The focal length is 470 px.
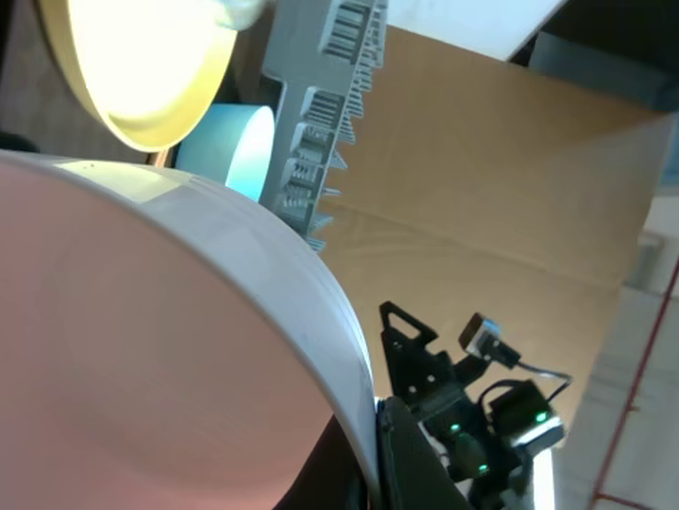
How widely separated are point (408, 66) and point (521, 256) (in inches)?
19.55

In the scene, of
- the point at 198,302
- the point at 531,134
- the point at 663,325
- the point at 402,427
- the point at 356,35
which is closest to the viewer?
the point at 402,427

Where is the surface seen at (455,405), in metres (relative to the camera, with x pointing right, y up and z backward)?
(0.123, -0.159, -0.486)

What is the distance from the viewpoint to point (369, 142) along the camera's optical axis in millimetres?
1031

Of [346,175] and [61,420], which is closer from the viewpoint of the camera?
[61,420]

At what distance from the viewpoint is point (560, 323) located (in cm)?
106.8

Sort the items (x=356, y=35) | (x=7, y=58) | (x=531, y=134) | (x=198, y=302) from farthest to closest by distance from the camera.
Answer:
(x=531, y=134) > (x=356, y=35) > (x=7, y=58) > (x=198, y=302)

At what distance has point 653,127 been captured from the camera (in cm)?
101.9

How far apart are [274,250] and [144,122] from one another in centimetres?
24.0

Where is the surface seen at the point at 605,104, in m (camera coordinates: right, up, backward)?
(0.600, 0.341, -1.016)

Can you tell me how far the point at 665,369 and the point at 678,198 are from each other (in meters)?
1.022

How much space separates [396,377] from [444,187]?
2.187ft

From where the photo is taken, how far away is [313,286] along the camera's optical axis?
0.297 feet

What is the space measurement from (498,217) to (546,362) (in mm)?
365

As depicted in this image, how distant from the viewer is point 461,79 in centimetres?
101.5

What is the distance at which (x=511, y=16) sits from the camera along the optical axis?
34.71 inches

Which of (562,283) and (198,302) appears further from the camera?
(562,283)

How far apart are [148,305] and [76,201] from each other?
0.109ft

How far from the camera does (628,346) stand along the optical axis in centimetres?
269.2

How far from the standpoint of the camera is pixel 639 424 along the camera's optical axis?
2659 millimetres

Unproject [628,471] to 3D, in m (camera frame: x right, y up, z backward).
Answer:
(1.737, -1.306, -2.688)

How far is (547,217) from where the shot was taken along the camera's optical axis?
1.043 meters

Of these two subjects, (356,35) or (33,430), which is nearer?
(33,430)
